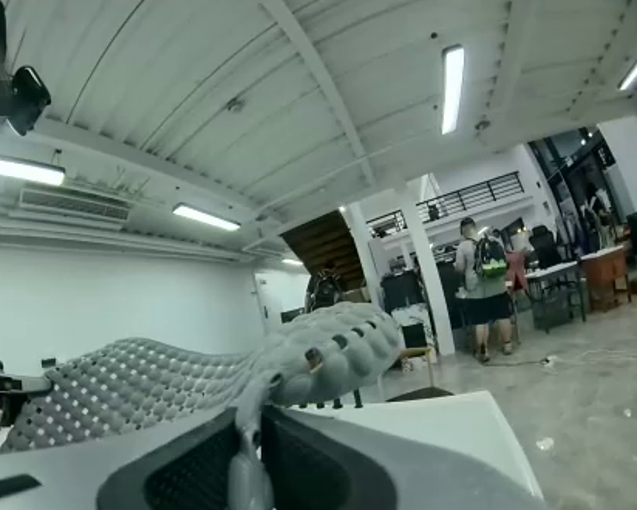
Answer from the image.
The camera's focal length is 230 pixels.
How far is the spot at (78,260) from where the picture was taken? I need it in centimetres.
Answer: approximately 203.6 cm
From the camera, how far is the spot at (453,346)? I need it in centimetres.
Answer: approximately 307.2 cm
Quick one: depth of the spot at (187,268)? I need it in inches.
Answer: approximately 149.9 in
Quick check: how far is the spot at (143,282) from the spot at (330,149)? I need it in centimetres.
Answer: approximately 328.9 cm
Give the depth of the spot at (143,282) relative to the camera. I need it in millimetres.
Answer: approximately 2872 mm
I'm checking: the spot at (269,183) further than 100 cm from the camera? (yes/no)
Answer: yes
